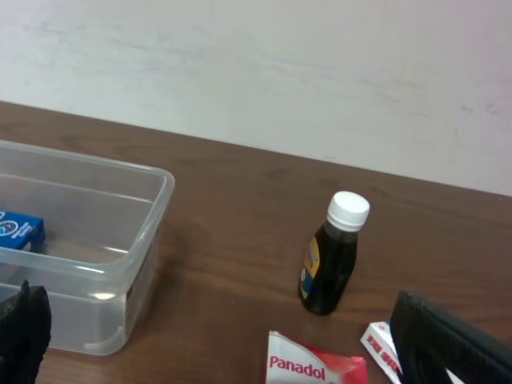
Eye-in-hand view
Question: After rotating the image 180 degrees, would the red Panadol packet near <300, 364> be shown higher than the bottle near <331, 257>?
Answer: Yes

Question: Reading the camera's view from left to right, is the gripper reached after the bottle near <331, 257>?
Answer: No

